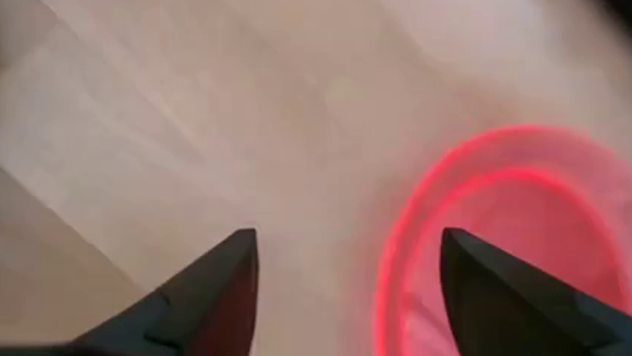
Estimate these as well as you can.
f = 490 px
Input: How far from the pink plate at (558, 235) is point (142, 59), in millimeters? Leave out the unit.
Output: 187
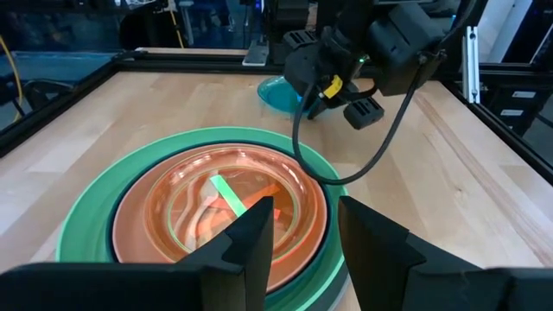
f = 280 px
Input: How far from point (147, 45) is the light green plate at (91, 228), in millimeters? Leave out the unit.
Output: 2158
